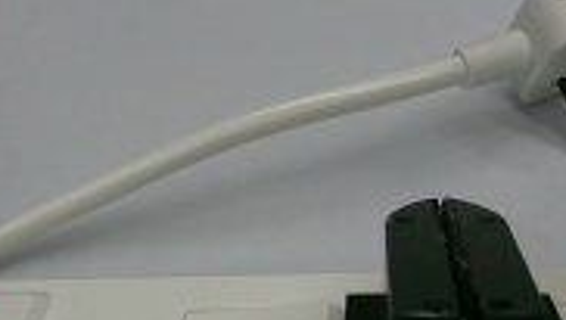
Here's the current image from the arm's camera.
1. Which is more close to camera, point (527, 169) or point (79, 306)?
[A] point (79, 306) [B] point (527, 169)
A
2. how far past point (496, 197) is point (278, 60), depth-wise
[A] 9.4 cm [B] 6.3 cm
B
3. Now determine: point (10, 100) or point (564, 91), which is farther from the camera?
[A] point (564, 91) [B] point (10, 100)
B
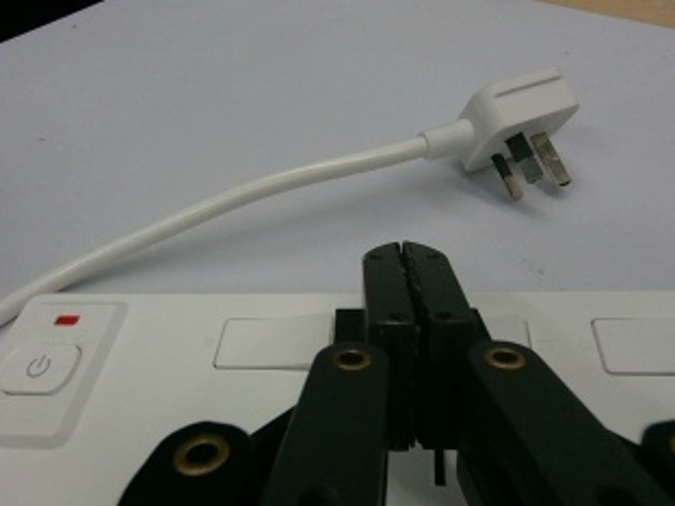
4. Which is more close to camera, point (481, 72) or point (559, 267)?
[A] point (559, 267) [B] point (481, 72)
A
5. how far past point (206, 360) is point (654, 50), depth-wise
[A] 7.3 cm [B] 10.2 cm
B
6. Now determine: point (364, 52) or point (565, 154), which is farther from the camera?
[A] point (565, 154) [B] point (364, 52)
B
